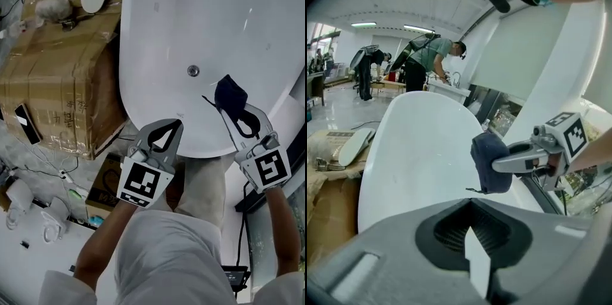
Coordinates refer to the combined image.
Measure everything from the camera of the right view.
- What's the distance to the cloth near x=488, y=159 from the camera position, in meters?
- 0.175 meters, roughly.
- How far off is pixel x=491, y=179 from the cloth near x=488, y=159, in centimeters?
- Straight line: 4.3 centimeters.
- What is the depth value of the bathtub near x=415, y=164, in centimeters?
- Close to 81.3 centimeters.
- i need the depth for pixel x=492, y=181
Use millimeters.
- I'd estimate 185 millimeters.
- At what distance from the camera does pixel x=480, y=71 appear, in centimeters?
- Depth: 120.3 centimeters.
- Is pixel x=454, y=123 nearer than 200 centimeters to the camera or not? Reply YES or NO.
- YES
